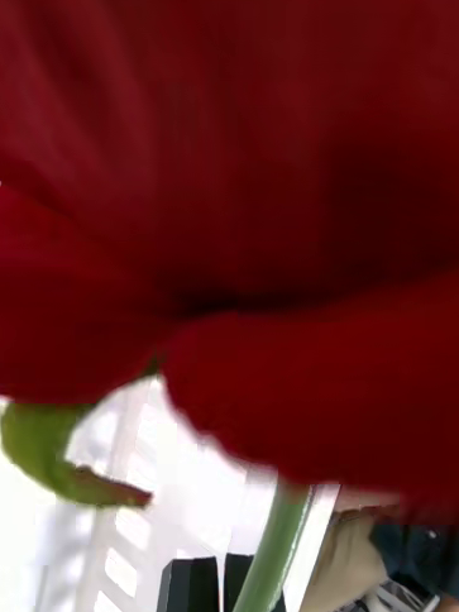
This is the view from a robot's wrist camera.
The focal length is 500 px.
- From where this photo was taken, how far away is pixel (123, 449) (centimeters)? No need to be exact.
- Approximately 22 cm.
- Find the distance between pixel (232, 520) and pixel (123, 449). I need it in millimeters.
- Approximately 59 mm.
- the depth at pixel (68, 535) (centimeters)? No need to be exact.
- Approximately 22 cm.
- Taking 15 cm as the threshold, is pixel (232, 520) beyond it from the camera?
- Yes.
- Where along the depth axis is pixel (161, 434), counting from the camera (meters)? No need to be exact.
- Approximately 0.22 m.
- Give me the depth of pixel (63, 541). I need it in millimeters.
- Approximately 220 mm.
